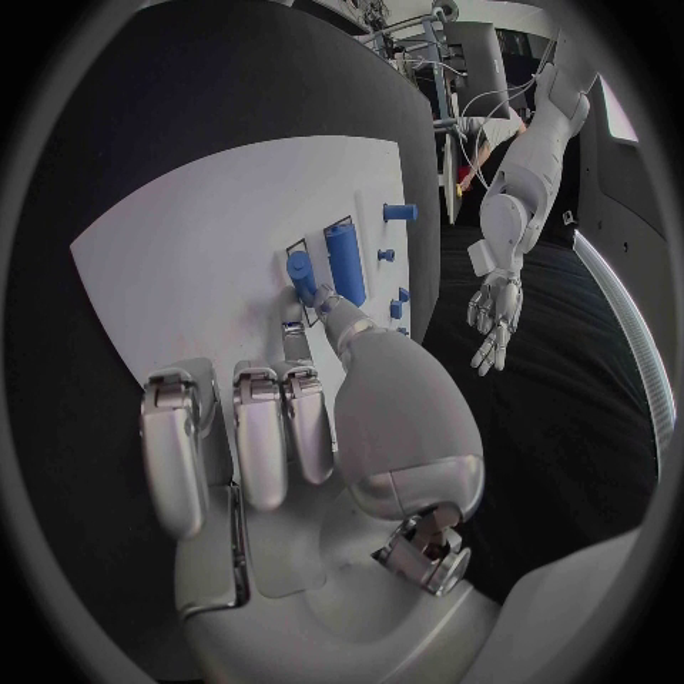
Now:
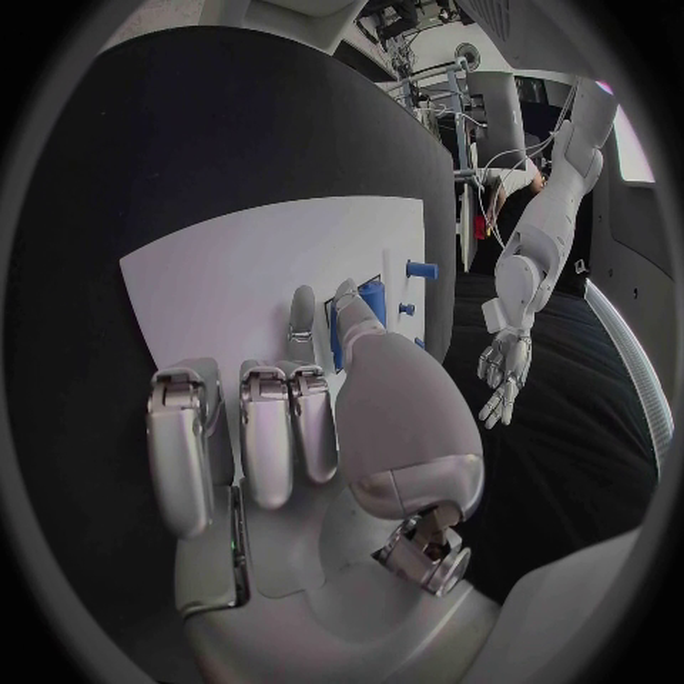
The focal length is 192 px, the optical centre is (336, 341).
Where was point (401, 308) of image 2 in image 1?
[380, 255]
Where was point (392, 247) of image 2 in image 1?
[365, 189]
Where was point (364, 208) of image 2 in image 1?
[328, 149]
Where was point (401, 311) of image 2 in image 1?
[380, 258]
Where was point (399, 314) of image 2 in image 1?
[378, 261]
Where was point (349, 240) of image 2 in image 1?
[313, 182]
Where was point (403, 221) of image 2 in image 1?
[376, 163]
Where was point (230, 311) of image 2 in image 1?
[180, 272]
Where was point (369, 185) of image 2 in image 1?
[334, 126]
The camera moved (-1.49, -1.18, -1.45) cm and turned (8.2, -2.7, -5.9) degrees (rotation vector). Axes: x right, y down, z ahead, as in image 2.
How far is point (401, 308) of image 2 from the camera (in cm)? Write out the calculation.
Same point in image 1: (380, 255)
Lens distortion: too large to triangulate
Depth ≈ 25.5 cm
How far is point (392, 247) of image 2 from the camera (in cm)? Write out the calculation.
Same point in image 1: (365, 189)
Lens distortion: too large to triangulate
Depth ≈ 22.7 cm
